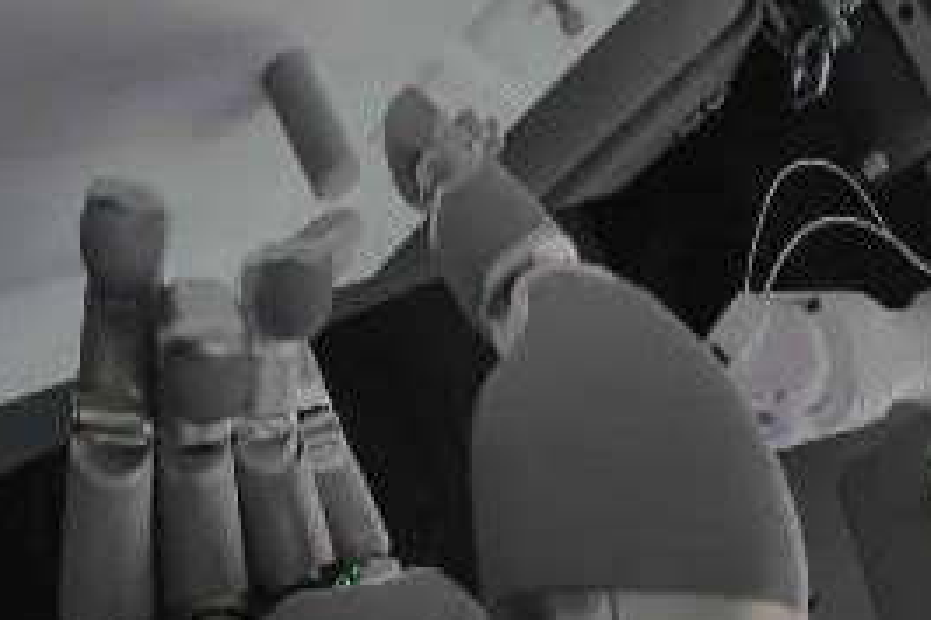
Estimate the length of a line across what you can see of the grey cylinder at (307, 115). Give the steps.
Physical span ≈ 4.1 cm
Opposite edges: (280, 58), (343, 191)
Apparent span = sqrt((343 - 280)^2 + (191 - 58)^2) = 147 px
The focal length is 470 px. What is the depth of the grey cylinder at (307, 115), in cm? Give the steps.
Distance from the camera = focal length * physical span / apparent span = 470 * 4.1 / 147 = 13.1 cm
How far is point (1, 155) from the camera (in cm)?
8.8
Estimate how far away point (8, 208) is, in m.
0.101
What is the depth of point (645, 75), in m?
0.527
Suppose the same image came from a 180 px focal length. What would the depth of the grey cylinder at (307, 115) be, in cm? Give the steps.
Distance from the camera = focal length * physical span / apparent span = 180 * 4.1 / 147 = 5.0 cm
